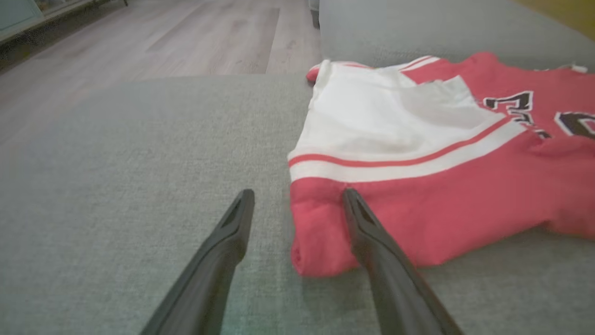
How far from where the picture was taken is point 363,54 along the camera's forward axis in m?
0.439

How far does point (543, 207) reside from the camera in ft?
0.327

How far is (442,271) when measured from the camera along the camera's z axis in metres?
0.103

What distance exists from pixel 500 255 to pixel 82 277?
0.207m

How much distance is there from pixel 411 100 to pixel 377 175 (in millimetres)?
78

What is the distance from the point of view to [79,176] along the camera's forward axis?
15.6 cm

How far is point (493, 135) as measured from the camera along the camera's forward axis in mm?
139

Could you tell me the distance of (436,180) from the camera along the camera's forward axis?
119mm

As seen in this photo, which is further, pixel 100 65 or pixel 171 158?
pixel 100 65

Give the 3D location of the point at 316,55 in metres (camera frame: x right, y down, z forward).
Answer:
(0.101, -0.638, 1.178)

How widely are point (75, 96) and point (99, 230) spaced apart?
1252 millimetres

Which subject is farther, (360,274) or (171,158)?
(171,158)

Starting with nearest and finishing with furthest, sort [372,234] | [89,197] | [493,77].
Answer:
[372,234], [89,197], [493,77]

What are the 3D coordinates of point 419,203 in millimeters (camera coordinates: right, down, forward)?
(61, 13, 112)

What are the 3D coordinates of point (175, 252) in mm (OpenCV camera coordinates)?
(-62, 38, 114)

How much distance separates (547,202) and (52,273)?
249 mm

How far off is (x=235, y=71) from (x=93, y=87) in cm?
64.4

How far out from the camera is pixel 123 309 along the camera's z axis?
0.321ft

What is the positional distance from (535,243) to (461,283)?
0.050 meters

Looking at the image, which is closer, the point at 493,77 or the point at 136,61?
the point at 493,77

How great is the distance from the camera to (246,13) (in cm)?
172.6

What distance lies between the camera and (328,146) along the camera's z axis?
0.405 ft

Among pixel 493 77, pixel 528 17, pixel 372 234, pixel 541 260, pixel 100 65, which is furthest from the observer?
pixel 100 65
